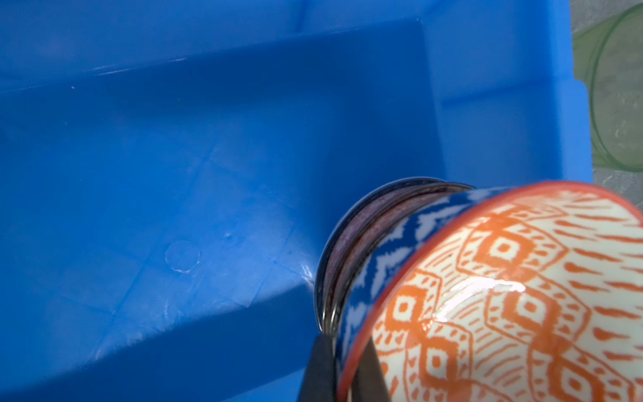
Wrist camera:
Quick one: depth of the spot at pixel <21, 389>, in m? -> The camera is 0.194 meters from the spot at pixel <21, 389>.
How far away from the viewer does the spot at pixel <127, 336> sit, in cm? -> Its depth is about 20.1 centimeters.
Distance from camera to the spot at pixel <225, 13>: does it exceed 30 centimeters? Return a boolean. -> false
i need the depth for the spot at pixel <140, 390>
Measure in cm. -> It's roughly 20.8 centimeters from the lens.
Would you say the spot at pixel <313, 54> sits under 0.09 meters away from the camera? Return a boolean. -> false
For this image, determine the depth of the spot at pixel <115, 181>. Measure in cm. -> That's 18.5 centimeters.
